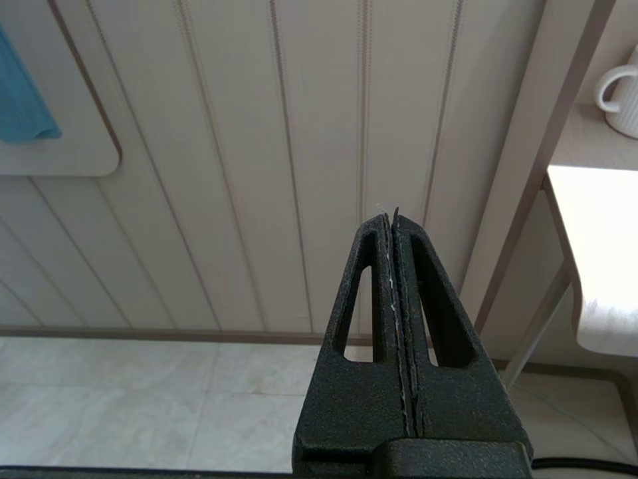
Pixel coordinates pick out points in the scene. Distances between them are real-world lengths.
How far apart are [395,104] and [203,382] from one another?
2.707 feet

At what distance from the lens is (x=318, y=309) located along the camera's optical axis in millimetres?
1063

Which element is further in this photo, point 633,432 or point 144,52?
point 633,432

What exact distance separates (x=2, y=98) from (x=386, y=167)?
22.79 inches

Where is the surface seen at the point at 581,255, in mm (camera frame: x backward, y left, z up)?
(-398, -252, -16)

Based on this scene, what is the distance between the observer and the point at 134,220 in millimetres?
888

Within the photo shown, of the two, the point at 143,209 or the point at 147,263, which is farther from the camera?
the point at 147,263

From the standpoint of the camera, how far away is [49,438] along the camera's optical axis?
1.067 metres

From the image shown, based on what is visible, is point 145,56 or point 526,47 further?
point 145,56

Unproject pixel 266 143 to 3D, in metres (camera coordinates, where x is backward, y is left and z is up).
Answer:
(-0.728, 0.083, 0.157)

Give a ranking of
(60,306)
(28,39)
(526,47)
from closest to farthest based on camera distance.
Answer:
(526,47)
(28,39)
(60,306)

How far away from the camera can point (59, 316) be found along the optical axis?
46.48 inches

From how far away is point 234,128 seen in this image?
713 mm

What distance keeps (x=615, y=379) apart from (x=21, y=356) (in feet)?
5.057

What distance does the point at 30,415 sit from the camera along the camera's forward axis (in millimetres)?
1109

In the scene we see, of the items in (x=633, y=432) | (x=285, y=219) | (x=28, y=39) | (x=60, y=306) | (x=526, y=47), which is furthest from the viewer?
(x=60, y=306)

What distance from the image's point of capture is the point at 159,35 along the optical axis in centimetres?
61.6

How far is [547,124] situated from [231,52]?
16.80 inches

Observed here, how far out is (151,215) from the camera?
0.874 metres

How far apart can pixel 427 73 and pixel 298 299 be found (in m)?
0.606

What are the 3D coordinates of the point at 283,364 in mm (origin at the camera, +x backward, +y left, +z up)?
(-1119, 87, -321)

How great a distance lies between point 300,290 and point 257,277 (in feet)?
0.341

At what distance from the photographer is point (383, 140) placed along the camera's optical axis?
70.0cm
